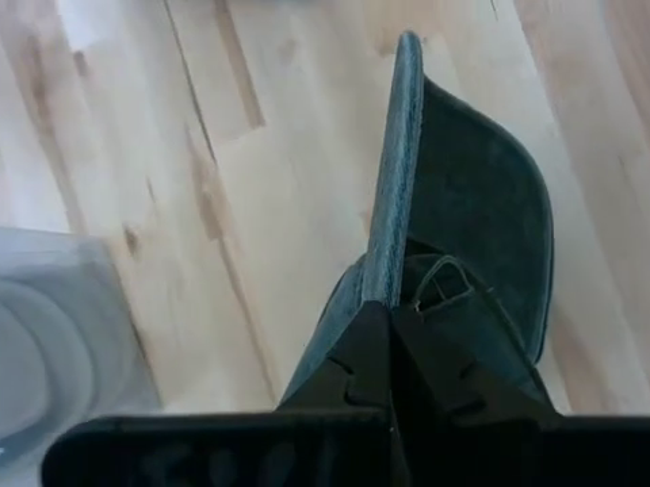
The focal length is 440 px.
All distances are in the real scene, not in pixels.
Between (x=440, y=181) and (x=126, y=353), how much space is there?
0.25 m

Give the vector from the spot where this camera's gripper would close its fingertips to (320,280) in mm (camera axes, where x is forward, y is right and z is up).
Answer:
(191, -20, -5)

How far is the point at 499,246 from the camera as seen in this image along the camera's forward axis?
0.22 metres

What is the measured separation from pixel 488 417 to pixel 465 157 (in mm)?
169

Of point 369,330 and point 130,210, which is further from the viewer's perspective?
point 130,210

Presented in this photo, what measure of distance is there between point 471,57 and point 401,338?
0.25m

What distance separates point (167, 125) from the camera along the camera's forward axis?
330 millimetres

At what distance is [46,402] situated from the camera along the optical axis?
0.844ft

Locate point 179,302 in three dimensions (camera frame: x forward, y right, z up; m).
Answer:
(0.327, -0.106, -0.043)

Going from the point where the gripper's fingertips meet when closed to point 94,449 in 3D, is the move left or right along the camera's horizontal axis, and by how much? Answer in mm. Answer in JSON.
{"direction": "left", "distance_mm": 36}

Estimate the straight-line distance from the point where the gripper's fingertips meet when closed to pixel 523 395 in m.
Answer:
0.05

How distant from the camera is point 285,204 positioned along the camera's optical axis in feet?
1.00

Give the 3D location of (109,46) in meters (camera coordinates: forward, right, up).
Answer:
(0.343, -0.164, 0.150)

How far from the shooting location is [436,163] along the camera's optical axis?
0.20 m

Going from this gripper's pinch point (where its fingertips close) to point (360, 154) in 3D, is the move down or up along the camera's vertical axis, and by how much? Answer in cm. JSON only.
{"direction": "up", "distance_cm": 7.9}

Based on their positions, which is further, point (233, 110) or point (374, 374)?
point (233, 110)

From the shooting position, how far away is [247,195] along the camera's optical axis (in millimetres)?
313

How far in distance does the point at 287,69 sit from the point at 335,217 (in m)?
0.11

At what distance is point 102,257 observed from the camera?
1.097 ft

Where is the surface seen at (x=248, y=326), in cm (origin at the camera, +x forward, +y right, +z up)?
(31.3, -5.3, -5.9)

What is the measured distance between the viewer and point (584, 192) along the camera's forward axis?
0.843ft

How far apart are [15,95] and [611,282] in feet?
1.50

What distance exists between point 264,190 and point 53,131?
184 millimetres

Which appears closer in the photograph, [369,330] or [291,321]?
[369,330]

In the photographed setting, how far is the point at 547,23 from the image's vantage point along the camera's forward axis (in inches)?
10.35
